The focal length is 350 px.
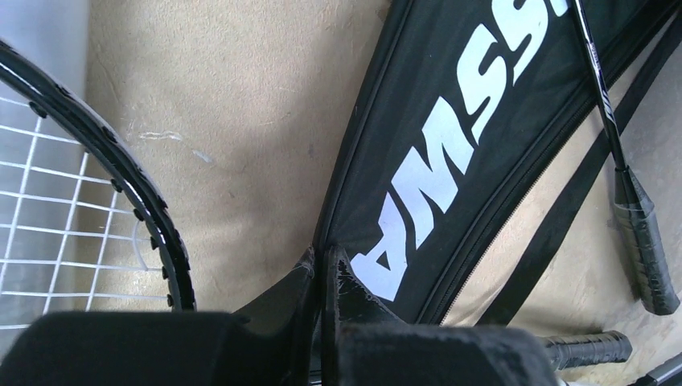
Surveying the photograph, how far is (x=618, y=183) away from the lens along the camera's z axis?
0.279 meters

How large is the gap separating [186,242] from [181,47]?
0.088 m

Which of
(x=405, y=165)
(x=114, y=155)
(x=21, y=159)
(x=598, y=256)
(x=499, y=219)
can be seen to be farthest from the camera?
(x=598, y=256)

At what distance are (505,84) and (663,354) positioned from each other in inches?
17.78

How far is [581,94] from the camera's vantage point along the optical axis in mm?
238

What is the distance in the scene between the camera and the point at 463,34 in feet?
0.601

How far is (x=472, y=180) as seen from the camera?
0.221 meters

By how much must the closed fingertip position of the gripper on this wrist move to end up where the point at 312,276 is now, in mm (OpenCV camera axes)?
(-3, 1, -35)

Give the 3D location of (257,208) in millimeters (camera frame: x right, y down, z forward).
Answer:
(-45, 6, 176)

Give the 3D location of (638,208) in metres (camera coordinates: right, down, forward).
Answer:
(0.242, 0.010, 0.282)

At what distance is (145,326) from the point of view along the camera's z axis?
0.110 feet

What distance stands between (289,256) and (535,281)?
21.1cm

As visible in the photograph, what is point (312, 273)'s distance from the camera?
115 millimetres

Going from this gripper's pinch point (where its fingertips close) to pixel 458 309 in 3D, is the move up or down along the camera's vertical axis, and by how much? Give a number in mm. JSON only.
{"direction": "down", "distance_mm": 59}

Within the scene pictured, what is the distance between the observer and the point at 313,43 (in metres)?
0.162

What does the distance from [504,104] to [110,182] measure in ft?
0.708

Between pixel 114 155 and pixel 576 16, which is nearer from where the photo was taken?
pixel 114 155

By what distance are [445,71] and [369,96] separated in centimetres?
5.2

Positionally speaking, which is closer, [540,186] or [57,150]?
[57,150]

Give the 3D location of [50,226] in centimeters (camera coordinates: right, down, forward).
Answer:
(-12.4, 1.3, 14.4)

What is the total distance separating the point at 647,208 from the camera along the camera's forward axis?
284 millimetres

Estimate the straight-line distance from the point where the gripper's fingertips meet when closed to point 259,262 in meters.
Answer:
0.054

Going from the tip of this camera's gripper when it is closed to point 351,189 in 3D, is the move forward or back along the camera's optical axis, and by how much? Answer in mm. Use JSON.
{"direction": "forward", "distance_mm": 22}

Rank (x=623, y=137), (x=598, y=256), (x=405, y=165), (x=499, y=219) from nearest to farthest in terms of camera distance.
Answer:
1. (x=405, y=165)
2. (x=499, y=219)
3. (x=623, y=137)
4. (x=598, y=256)

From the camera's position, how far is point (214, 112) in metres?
0.155

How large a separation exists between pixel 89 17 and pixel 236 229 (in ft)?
0.343

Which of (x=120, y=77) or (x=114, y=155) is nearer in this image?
(x=114, y=155)
